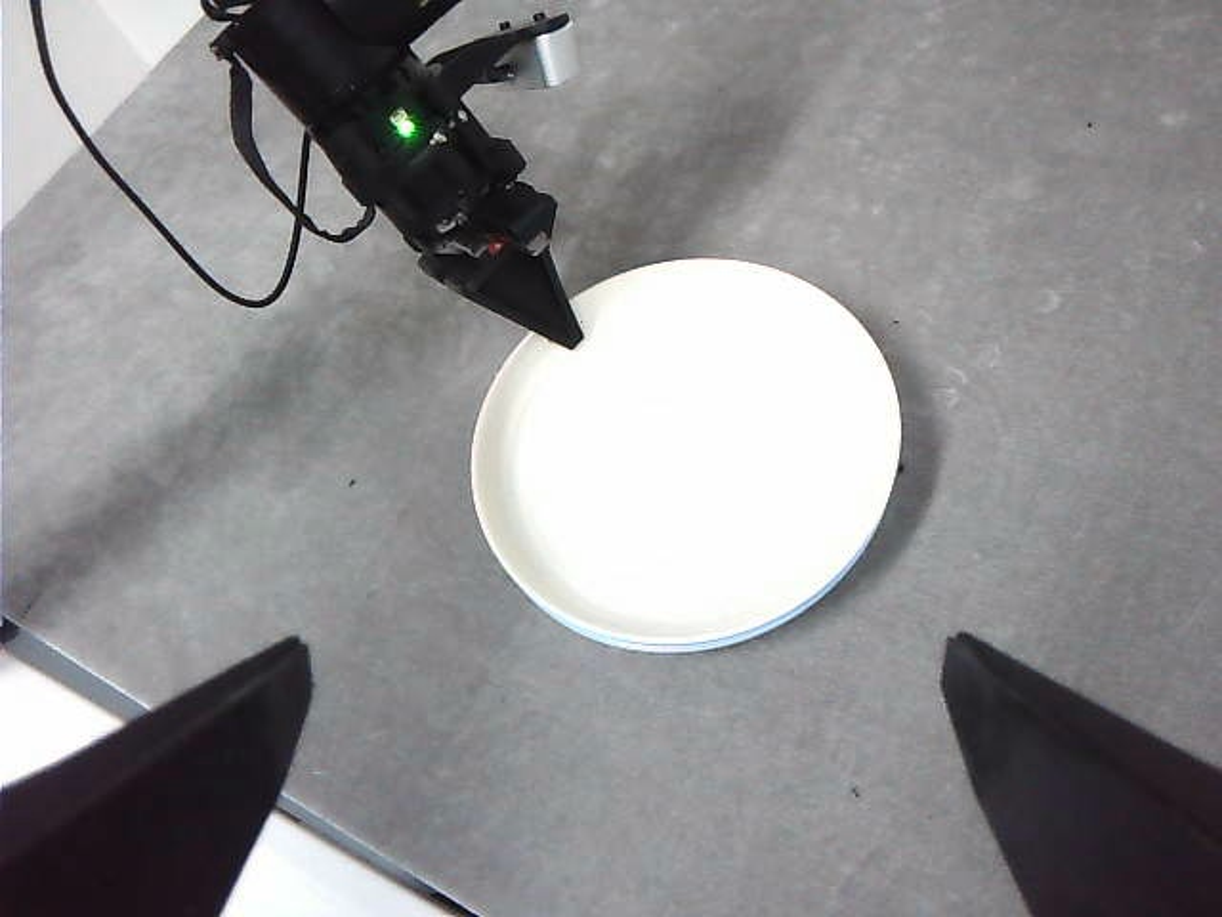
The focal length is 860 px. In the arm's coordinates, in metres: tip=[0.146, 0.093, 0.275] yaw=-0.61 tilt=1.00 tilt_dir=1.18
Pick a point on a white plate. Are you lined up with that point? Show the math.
White plate: pixel (684, 472)
Where the gripper would land if lowered straight down: (837, 902)
Offset right in the picture ≈ -0.049 m
Offset up in the picture ≈ 0.192 m
Picture right, in the arm's axes = (cos(yaw), sin(yaw)) = (cos(-0.61), sin(-0.61)) = (0.820, -0.573)
Picture up, in the arm's axes = (-sin(yaw), cos(yaw)) = (0.573, 0.820)
Move = offset right × picture right + offset up × picture up = -0.049 × (0.820, -0.573) + 0.192 × (0.573, 0.820) = (0.070, 0.186) m
New position = tip + move = (0.146, 0.093) + (0.070, 0.186) = (0.216, 0.279) m
Distance to move = √(0.070² + 0.186²) = 0.199 m
Lined up (within 0.02 m)? 0.199 ≥ 0.02, so no
